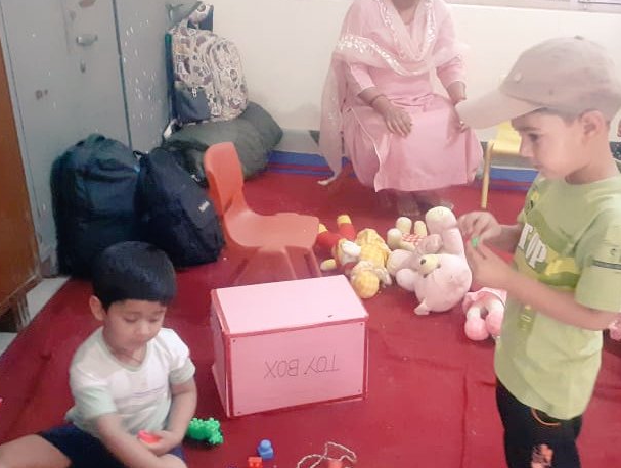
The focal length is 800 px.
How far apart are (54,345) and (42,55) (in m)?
0.93

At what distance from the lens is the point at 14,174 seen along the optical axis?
2.36m

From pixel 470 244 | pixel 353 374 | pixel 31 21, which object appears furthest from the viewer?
pixel 31 21

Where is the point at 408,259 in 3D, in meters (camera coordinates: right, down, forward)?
(0.34, 0.09, 2.75)

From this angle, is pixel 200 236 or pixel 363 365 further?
pixel 200 236

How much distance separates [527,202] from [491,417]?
2.70 feet

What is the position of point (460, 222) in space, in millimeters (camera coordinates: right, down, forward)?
(272, -21, 1434)

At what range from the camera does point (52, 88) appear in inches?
106

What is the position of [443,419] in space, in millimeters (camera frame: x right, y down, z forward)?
(350, 489, 2068)

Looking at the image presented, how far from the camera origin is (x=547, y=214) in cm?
134

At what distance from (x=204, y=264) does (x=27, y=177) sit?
67 cm

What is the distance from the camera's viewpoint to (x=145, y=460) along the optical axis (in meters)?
1.56

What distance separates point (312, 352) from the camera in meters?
2.03

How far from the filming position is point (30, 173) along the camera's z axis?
2.58 metres

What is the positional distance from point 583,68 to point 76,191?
1.94 meters

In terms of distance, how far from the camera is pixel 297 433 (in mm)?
2012

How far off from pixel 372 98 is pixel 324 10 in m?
0.86

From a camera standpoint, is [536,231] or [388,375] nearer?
[536,231]

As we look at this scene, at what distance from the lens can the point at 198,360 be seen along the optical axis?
2.33 metres

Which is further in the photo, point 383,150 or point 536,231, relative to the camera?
point 383,150

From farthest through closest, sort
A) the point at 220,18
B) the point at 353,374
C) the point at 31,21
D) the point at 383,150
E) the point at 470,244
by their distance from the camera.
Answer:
the point at 220,18 → the point at 383,150 → the point at 31,21 → the point at 353,374 → the point at 470,244

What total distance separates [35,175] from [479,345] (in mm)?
1506

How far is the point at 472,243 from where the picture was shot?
132 centimetres
